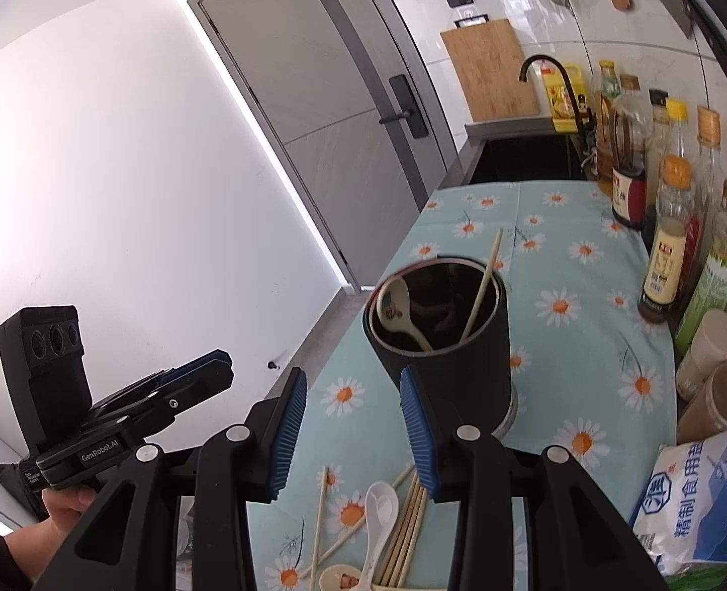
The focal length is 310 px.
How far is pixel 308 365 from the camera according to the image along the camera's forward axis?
175.1 cm

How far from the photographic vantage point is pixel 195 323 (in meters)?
1.311

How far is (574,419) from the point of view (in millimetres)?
240

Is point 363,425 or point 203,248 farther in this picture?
point 203,248

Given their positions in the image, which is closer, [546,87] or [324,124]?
[546,87]

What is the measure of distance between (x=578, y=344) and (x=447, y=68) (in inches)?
40.81

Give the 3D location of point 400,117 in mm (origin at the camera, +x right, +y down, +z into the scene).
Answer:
(156, -711, 1087)

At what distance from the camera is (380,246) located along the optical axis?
1.715 meters

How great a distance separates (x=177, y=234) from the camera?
1203 mm

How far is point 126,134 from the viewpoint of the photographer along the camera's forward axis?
0.911m

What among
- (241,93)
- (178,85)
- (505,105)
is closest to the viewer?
(505,105)

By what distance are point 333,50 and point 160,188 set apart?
95.9 centimetres

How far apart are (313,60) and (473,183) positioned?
3.090 ft

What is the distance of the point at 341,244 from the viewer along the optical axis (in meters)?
1.839

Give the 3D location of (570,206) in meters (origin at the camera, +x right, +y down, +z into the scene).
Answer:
(0.403, -0.173, 0.484)

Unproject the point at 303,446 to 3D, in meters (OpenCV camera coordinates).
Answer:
(-0.074, 0.190, 0.350)

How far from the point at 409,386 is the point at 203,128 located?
1599 mm

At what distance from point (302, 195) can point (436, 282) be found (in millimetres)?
1560

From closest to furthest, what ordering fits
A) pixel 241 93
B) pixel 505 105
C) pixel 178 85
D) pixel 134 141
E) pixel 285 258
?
pixel 505 105 < pixel 134 141 < pixel 178 85 < pixel 241 93 < pixel 285 258

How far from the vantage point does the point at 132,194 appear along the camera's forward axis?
1002mm

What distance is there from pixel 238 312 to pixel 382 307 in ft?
4.679

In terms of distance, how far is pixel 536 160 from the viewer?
0.868m

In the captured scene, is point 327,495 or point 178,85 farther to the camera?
point 178,85
